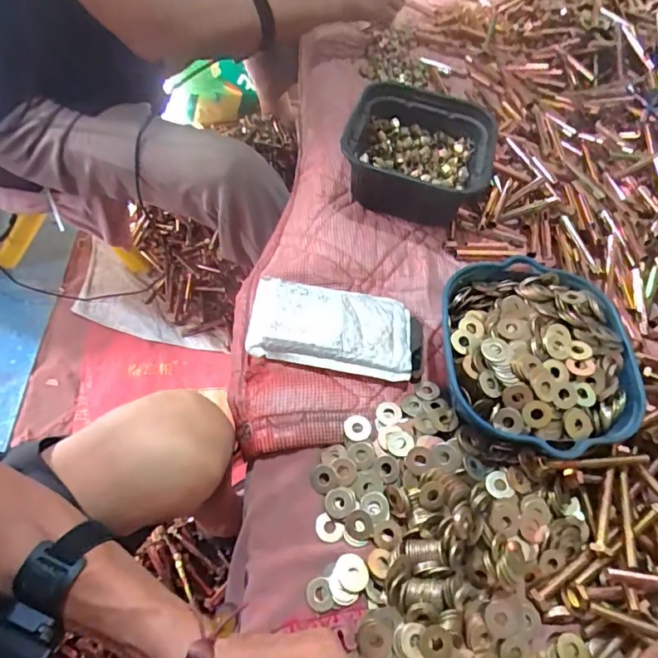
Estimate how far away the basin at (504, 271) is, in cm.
47.9
